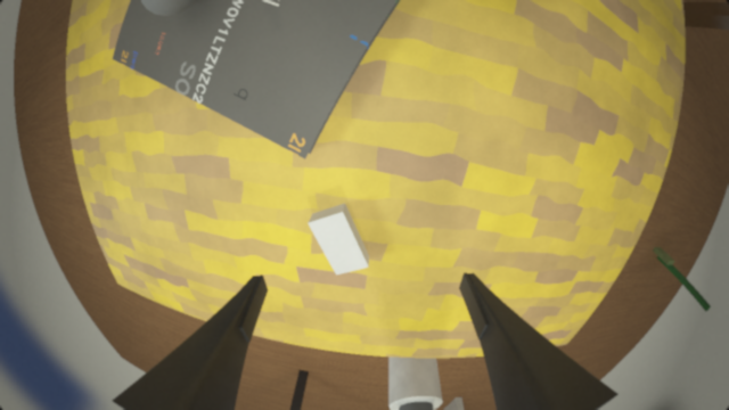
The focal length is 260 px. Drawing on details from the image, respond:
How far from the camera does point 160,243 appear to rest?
0.232m

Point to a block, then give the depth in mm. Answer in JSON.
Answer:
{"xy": [340, 239], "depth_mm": 194}

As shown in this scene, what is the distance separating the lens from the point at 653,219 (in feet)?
3.451

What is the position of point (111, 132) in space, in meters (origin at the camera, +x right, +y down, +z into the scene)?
(-0.272, -0.078, 0.174)

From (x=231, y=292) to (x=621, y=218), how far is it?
0.451m

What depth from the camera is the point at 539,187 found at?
0.182 metres

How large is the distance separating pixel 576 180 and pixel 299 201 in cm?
24.3

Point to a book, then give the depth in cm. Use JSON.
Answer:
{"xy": [257, 58], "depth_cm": 13.9}

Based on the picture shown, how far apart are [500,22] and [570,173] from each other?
0.137m

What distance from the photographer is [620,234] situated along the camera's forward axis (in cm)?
19.7

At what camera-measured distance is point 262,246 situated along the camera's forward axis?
0.221 metres

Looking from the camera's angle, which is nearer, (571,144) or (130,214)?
(571,144)

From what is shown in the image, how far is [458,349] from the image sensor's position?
0.918ft

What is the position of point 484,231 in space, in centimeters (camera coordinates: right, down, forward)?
(10.2, 2.3, 20.2)

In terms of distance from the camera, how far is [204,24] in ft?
0.411

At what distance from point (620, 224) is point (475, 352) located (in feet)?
0.802

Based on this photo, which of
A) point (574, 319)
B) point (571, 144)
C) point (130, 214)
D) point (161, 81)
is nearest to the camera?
point (161, 81)

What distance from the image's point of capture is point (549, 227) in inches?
7.78

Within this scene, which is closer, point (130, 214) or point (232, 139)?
point (232, 139)
